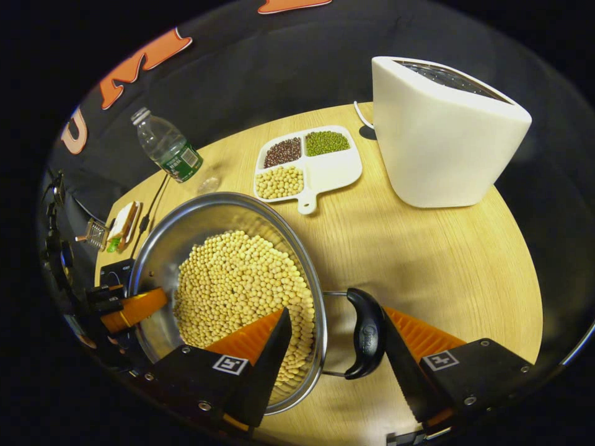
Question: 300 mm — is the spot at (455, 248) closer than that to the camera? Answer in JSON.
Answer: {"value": true}

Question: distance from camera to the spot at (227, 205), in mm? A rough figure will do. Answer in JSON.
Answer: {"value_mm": 209}

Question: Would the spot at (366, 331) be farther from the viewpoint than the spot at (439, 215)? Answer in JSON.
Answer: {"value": false}

